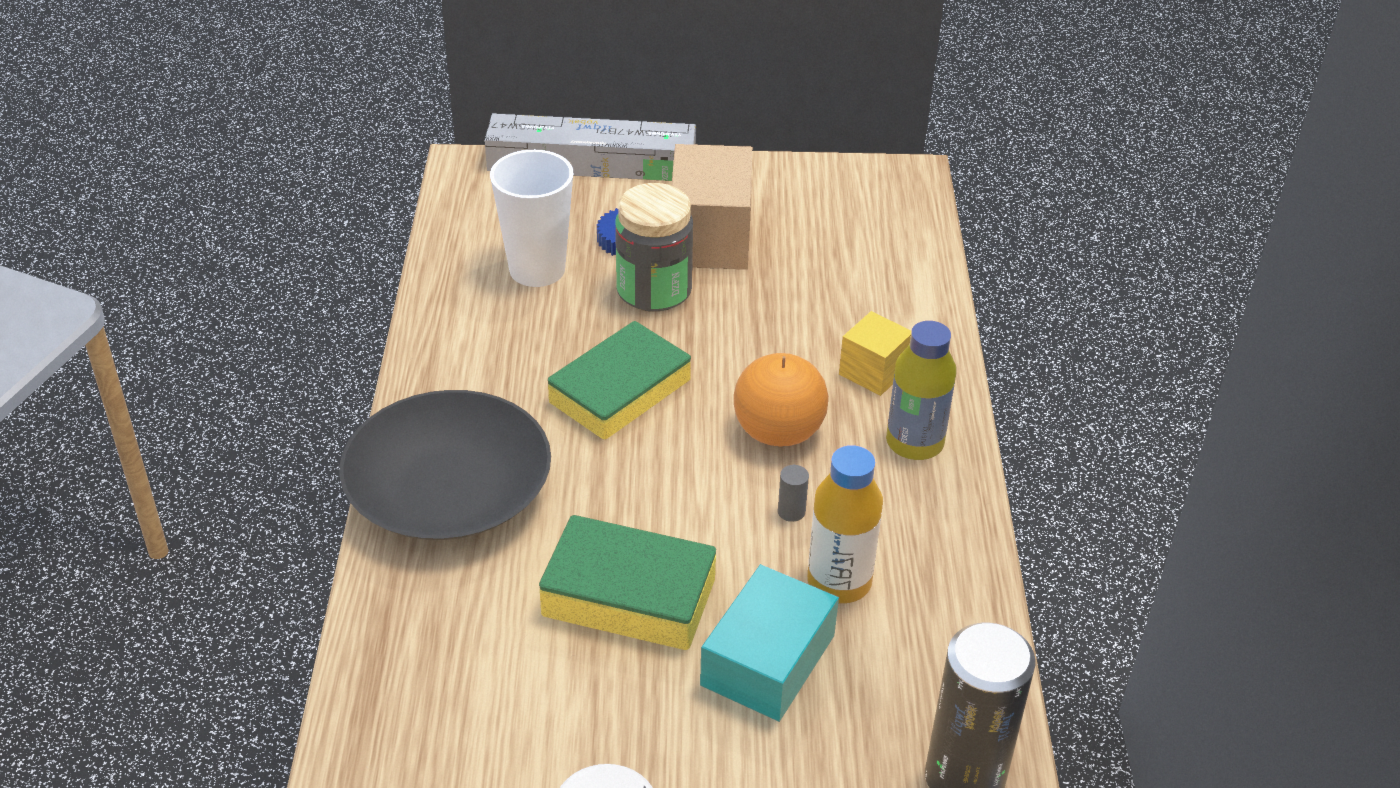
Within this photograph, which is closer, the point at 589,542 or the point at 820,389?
the point at 589,542

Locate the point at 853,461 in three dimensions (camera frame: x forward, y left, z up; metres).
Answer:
(1.147, -0.105, -0.046)

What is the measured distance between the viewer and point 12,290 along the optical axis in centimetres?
215.3

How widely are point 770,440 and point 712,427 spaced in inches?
2.47

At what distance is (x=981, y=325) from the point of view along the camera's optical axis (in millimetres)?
2855

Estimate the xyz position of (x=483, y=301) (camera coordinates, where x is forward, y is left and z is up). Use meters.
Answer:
(1.457, 0.189, 0.081)

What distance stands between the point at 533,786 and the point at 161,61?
269.7 centimetres

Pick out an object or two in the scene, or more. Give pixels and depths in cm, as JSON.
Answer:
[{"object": "bottle", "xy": [846, 526], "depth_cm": 115.8}, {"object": "cup", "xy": [534, 216], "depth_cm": 141.1}]

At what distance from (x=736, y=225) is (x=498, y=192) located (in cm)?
21.1

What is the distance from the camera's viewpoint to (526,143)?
157.5 centimetres

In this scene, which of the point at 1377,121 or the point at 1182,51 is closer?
the point at 1377,121

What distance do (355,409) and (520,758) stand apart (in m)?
1.634

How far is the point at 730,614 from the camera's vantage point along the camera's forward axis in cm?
114.7

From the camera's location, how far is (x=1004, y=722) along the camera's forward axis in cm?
101.9

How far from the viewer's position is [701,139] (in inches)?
73.59

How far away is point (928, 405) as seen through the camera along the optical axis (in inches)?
50.52

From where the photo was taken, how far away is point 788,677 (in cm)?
111.3

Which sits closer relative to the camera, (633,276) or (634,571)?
(634,571)
